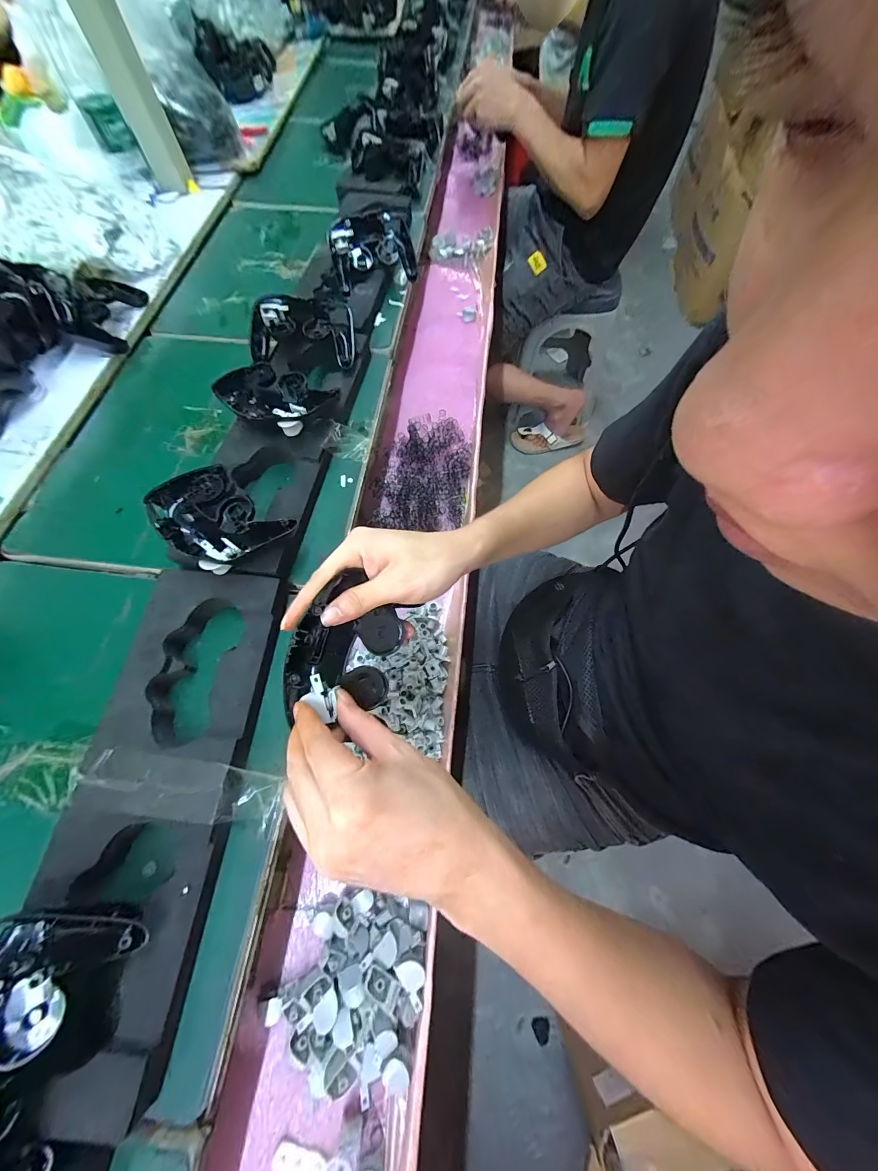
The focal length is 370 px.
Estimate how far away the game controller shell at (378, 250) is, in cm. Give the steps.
Endpoints: (331, 258), (412, 241)
Physical span ~ 13.9 cm
Apparent span = sqrt((412 - 331)**2 + (258 - 241)**2) = 83 px
Depth = focal length * physical span / apparent span = 370 * 13.9 / 83 = 62.0 cm
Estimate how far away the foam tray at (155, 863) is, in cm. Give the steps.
Endpoints: (201, 571), (53, 1141)
Physical span ~ 51.7 cm
Apparent span = sqrt((201 - 53)**2 + (1141 - 571)**2) = 589 px
Depth = focal length * physical span / apparent span = 370 * 51.7 / 589 = 32.5 cm
